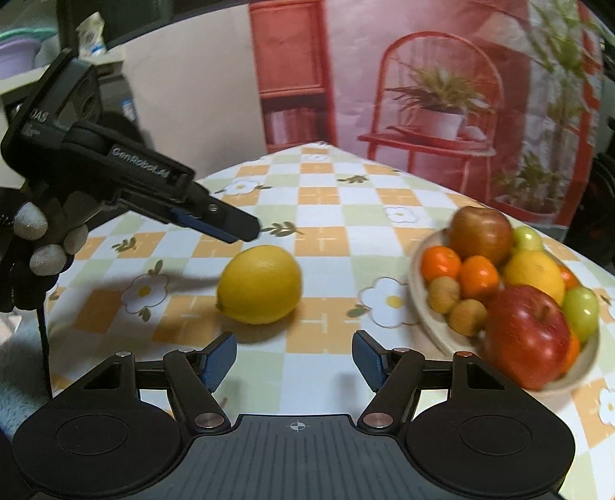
Which has more distance from the camera: point (316, 477) or the fruit bowl located at (430, 327)? fruit bowl located at (430, 327)
Which has more distance from the camera: point (395, 217) or point (379, 318)? point (395, 217)
Which has more distance from the camera: point (124, 257) or point (61, 320)? point (124, 257)
Which has more distance from the camera: point (447, 98) or point (220, 59)? point (220, 59)
In the actual world, point (395, 217) is how far from the fruit bowl located at (430, 327) (meters)? Round it. 0.18
Distance between point (220, 59) and point (124, 257) please
[meters] Round it. 1.00
How much is the distance from point (379, 318) to point (316, 477) (meters)? Round it. 0.18
